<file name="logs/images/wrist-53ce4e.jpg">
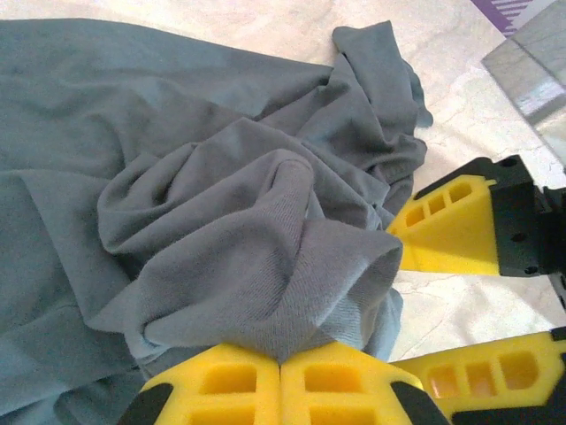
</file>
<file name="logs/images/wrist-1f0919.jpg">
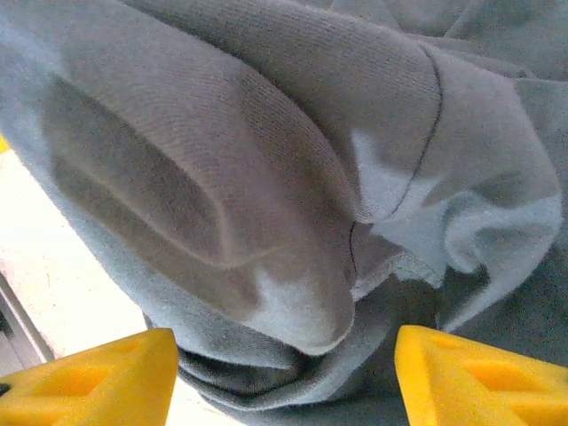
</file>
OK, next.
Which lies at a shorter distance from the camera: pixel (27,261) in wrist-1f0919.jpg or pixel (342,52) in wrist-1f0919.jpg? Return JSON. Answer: {"value": "pixel (342,52) in wrist-1f0919.jpg"}
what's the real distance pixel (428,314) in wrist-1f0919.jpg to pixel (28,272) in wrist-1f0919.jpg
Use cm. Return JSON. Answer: {"value_cm": 32}
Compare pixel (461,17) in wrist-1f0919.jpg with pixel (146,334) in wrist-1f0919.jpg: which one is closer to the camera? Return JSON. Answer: {"value": "pixel (146,334) in wrist-1f0919.jpg"}
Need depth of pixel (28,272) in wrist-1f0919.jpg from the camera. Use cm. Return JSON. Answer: {"value_cm": 30}
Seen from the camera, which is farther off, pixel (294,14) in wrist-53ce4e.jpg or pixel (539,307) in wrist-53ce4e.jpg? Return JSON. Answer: {"value": "pixel (294,14) in wrist-53ce4e.jpg"}
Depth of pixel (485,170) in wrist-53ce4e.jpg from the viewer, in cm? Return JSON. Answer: {"value_cm": 15}
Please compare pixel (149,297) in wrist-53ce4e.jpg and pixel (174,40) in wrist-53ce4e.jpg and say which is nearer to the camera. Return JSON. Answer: {"value": "pixel (149,297) in wrist-53ce4e.jpg"}
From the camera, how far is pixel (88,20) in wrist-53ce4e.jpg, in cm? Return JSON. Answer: {"value_cm": 32}
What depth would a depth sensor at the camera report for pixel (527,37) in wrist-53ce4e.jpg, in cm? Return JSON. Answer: {"value_cm": 10}
